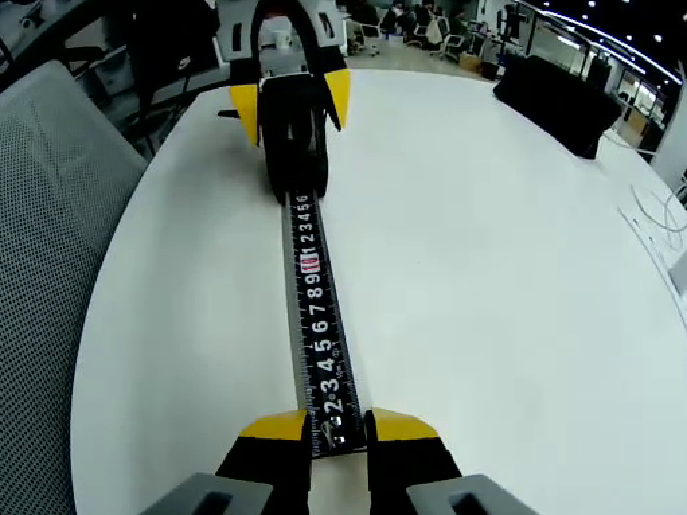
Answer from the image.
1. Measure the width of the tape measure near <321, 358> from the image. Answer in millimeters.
about 26 millimeters
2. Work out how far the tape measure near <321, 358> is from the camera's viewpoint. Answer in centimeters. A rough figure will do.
about 13 centimeters
